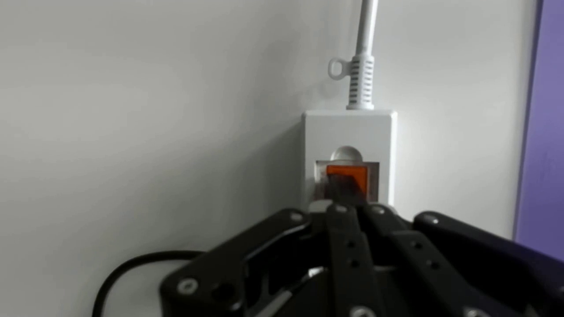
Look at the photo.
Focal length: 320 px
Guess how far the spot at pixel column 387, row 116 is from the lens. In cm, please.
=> Approximately 16.0 cm
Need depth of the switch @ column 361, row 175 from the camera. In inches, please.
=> Approximately 6.6 in
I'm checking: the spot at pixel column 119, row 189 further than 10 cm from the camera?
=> Yes
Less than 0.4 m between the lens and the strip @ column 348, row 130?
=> Yes
